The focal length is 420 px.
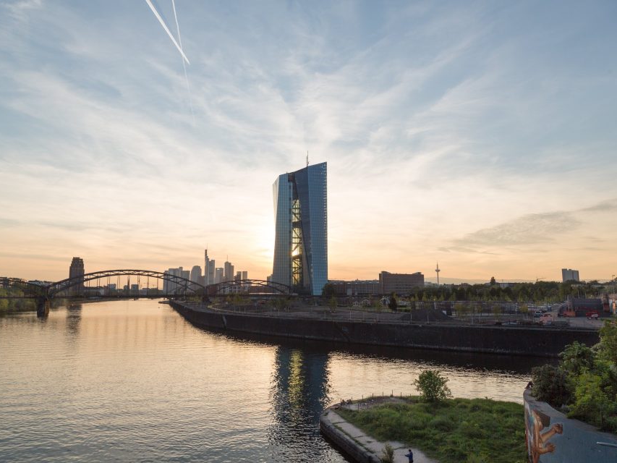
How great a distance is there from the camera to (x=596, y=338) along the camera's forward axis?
194 feet

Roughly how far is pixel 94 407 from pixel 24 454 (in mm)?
10804

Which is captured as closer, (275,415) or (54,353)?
(275,415)

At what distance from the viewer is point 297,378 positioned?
52686 mm

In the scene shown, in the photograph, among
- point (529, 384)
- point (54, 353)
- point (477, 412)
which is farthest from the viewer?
point (54, 353)

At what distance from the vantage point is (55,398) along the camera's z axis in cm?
4110

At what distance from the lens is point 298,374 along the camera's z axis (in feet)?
182

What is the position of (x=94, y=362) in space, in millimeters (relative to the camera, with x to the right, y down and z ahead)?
(-32201, 19780, 62771)

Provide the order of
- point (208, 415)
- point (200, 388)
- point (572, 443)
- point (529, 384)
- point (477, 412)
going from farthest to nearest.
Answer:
point (200, 388)
point (208, 415)
point (477, 412)
point (529, 384)
point (572, 443)

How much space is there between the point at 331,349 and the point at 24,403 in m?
49.2

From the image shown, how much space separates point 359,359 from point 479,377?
762 inches

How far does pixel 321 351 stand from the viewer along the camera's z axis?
250 feet

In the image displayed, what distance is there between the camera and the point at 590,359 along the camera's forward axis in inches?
862

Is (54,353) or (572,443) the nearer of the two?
(572,443)

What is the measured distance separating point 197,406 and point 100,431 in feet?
30.8

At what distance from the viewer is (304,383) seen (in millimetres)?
50087

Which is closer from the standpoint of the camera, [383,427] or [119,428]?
[383,427]

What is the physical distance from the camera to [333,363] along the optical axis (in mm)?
62930

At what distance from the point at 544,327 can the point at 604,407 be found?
191ft

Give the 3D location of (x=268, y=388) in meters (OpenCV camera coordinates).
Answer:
(-4.49, 17.68, 47.41)

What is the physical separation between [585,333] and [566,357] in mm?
46427

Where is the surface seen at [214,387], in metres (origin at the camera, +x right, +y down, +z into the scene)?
(-10.68, 17.70, 47.73)

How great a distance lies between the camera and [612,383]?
17.3 metres
